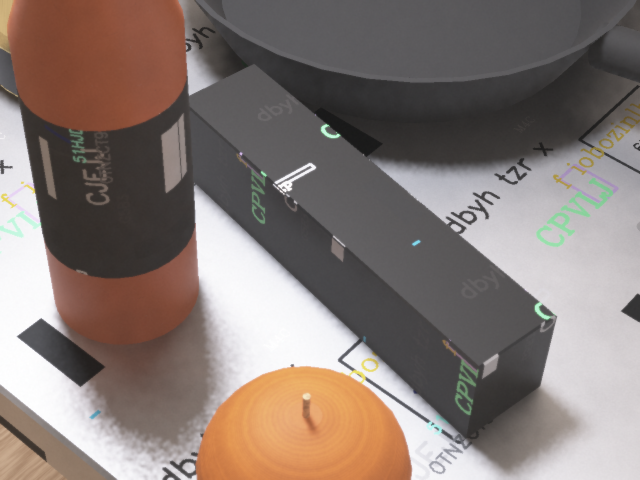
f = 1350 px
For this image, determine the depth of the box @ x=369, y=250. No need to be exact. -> 52 centimetres
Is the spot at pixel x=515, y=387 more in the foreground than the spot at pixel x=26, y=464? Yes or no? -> yes
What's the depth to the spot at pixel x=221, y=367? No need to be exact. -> 53 centimetres
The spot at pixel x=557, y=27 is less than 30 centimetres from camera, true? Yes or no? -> no
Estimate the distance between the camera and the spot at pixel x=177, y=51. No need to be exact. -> 46 centimetres
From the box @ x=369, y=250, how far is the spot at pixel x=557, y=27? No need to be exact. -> 22 centimetres
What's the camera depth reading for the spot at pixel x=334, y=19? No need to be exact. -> 68 centimetres
